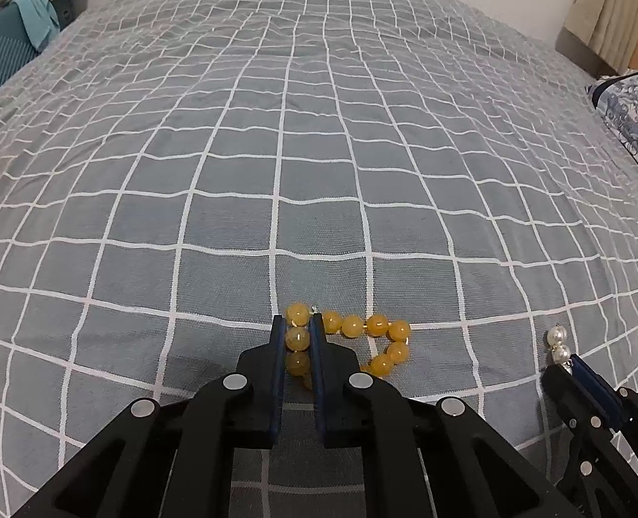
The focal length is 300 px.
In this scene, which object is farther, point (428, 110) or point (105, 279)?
point (428, 110)

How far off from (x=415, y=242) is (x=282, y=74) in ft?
0.815

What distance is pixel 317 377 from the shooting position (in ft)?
0.271

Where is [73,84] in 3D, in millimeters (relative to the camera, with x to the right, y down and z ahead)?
(-369, -270, 278)

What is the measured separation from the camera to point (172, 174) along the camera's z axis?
168 mm

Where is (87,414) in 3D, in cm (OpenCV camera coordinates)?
(-10.0, 7.0, 8.8)

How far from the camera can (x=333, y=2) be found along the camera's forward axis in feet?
1.609

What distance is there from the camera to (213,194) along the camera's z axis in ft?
0.533

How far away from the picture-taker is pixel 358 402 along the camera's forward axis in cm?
7.1

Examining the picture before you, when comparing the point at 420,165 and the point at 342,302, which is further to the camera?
the point at 420,165

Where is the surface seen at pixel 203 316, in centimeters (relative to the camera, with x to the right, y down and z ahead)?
(-5.1, 2.6, 12.5)

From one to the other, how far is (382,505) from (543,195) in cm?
27.8

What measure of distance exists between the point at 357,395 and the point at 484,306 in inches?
4.20

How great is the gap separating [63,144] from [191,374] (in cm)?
26.0

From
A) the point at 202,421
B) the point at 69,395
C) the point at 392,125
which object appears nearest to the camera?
the point at 202,421

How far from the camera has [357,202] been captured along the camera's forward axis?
0.558ft

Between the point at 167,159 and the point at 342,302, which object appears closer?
the point at 342,302

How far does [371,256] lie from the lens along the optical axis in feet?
0.491

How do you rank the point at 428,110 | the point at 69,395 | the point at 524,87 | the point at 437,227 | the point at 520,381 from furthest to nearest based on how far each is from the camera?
the point at 524,87
the point at 428,110
the point at 437,227
the point at 520,381
the point at 69,395

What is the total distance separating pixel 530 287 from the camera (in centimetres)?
15.4

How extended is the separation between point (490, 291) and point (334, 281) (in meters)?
0.091

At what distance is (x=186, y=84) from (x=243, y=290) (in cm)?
26.0

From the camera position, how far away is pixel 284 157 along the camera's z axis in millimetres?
188
